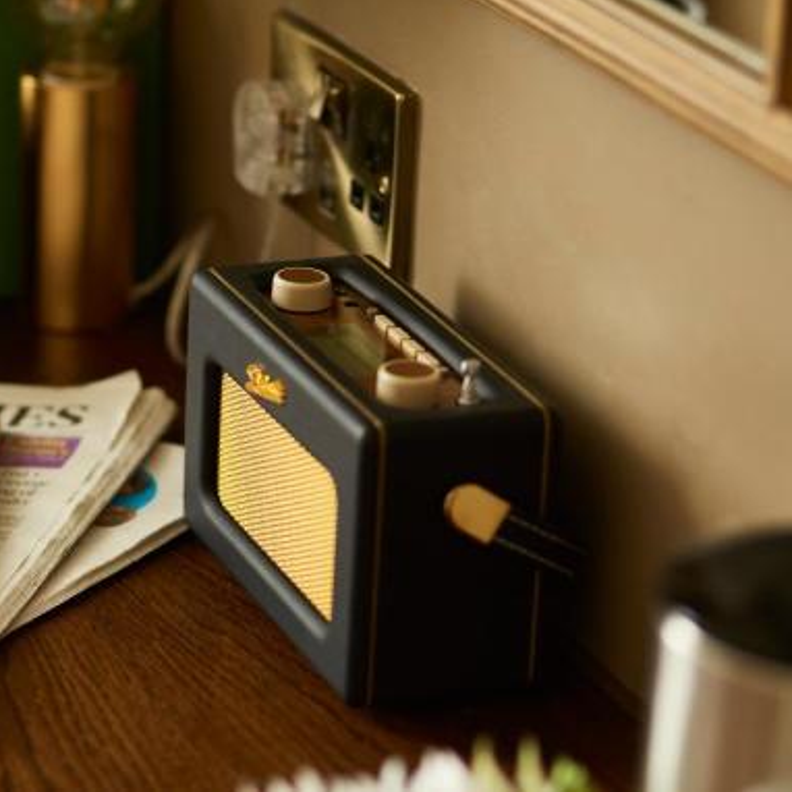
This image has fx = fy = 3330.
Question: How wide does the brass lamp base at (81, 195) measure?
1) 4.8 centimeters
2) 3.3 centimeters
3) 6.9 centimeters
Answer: 1

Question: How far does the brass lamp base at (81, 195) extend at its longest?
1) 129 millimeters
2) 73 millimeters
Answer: 1

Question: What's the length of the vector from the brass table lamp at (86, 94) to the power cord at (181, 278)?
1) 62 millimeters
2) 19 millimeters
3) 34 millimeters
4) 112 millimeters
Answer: 4

